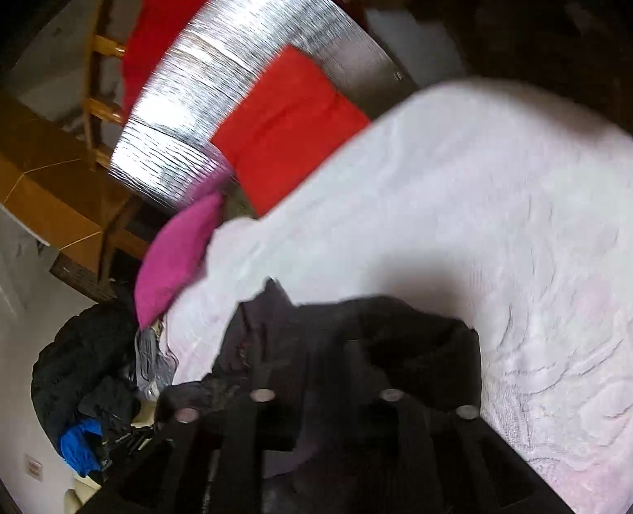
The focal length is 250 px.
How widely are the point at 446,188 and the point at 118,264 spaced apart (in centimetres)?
114.2

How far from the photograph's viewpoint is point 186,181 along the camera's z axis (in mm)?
840

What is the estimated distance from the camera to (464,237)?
197 mm

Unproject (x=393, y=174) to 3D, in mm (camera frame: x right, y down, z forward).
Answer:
(103, -114, 320)

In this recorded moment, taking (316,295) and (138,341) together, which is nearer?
(316,295)

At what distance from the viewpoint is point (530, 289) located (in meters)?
0.133

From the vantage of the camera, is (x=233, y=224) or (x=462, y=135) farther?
(x=233, y=224)

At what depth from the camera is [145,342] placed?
66.5cm

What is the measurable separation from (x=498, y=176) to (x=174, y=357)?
3.027 feet

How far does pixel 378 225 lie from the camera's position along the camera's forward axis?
0.288 metres

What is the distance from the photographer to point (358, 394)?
0.075 meters

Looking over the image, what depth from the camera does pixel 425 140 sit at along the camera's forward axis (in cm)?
30.8

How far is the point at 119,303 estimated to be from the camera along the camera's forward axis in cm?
75.1

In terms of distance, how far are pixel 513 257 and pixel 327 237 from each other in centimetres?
24.2

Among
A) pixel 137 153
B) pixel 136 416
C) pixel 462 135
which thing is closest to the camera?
pixel 462 135

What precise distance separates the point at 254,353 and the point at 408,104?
50.2cm

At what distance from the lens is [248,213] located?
28.92 inches

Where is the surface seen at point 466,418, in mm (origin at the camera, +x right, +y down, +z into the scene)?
(48, 50, 57)

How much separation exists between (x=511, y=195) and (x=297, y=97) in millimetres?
550

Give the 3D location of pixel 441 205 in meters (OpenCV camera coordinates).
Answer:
(0.127, -0.055, 0.233)

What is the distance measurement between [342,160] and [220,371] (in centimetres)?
42.8

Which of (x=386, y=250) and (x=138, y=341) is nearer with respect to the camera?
(x=386, y=250)

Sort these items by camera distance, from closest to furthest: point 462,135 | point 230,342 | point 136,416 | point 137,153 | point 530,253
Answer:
point 530,253
point 462,135
point 230,342
point 136,416
point 137,153
